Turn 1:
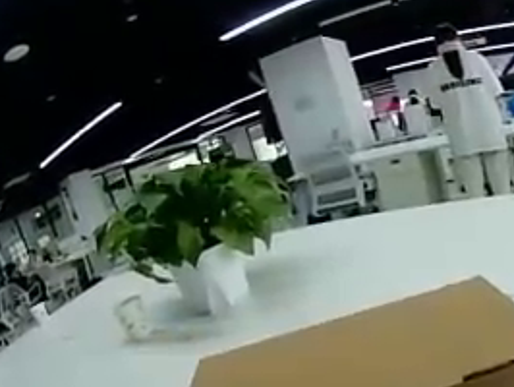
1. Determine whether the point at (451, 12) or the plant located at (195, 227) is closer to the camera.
the plant located at (195, 227)
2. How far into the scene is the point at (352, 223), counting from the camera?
approximately 3.8ft
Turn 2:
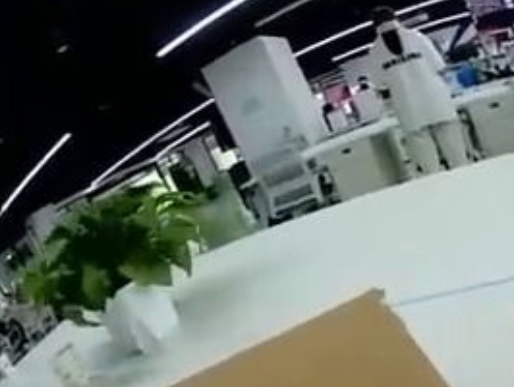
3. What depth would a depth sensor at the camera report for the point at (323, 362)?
approximately 0.8ft
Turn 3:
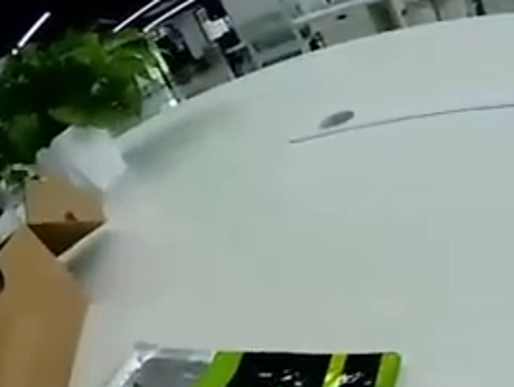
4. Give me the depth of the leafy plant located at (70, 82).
approximately 1.9ft
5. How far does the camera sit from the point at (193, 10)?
approximately 18.5ft
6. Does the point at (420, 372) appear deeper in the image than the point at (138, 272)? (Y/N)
N
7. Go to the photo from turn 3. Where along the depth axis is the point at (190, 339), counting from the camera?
approximately 0.7ft
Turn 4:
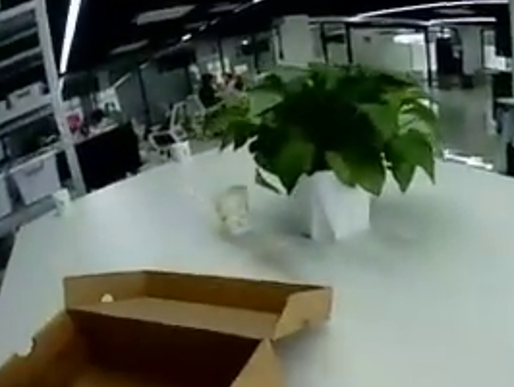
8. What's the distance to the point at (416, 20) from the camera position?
approximately 19.0ft
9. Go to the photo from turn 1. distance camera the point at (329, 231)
approximately 3.8ft
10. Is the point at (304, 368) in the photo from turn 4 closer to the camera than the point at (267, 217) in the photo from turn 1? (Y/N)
Y
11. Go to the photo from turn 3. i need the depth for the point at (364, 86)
approximately 1.6ft
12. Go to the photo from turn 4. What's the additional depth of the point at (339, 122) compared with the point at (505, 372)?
approximately 0.9ft
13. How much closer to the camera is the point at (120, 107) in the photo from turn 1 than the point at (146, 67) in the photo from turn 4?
2.9ft
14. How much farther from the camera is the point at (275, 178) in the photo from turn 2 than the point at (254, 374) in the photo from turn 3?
10.9ft
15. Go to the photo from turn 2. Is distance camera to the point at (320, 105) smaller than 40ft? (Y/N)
Y
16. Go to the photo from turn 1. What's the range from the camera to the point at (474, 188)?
approximately 8.6ft
